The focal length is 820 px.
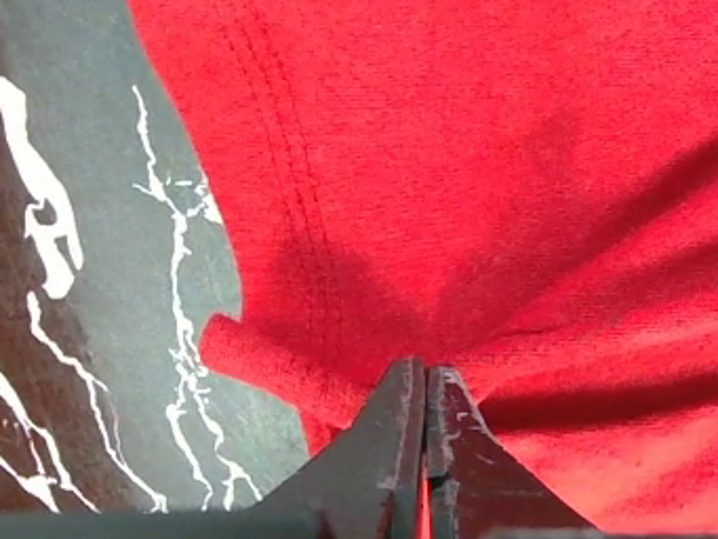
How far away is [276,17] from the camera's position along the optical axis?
0.497 feet

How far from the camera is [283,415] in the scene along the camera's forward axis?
0.666 ft

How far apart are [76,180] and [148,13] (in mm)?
54

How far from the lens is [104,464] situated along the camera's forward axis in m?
0.223

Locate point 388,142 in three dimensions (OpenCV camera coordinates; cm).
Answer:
(0.6, -2.5, 16.1)

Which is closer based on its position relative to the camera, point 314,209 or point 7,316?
point 314,209

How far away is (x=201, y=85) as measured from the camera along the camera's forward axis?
160 mm

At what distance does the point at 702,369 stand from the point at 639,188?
44mm

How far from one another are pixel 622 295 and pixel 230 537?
0.137 meters

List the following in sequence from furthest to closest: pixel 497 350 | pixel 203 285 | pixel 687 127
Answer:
pixel 203 285 → pixel 497 350 → pixel 687 127

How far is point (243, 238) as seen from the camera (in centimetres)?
17.4

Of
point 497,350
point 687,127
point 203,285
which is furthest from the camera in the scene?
point 203,285

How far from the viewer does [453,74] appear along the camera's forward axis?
0.153 m

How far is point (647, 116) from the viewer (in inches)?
5.91

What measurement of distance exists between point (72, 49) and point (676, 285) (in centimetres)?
13.6

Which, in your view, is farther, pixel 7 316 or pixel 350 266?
pixel 7 316

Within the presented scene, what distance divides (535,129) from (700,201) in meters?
0.034

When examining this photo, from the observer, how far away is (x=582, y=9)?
143mm

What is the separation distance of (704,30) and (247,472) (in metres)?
0.148

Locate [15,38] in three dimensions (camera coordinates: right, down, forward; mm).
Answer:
(-74, -50, 185)

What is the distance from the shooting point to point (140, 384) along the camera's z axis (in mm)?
210

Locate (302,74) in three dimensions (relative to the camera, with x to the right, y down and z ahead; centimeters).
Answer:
(-1.0, -3.6, 15.6)
